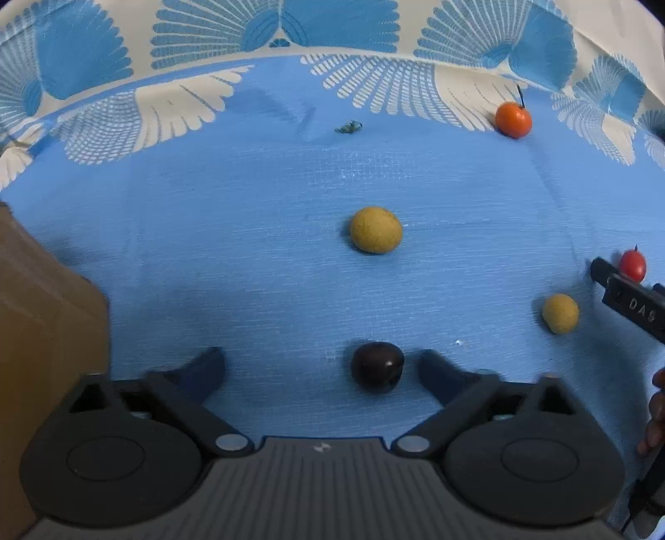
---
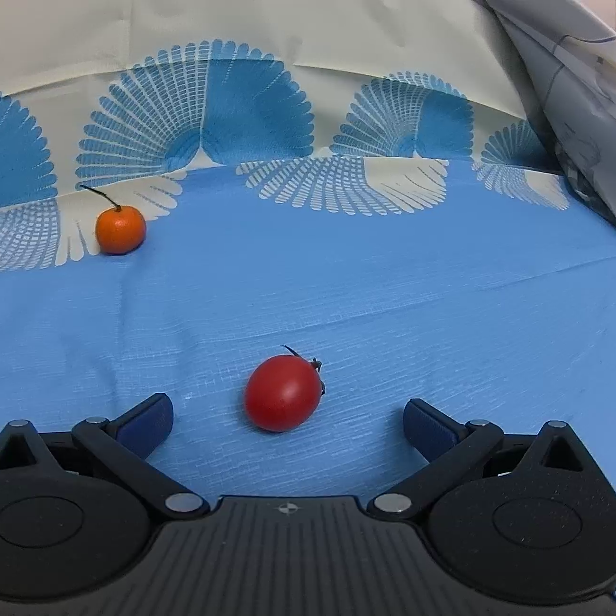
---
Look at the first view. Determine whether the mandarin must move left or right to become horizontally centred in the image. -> left
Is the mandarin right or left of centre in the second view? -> left
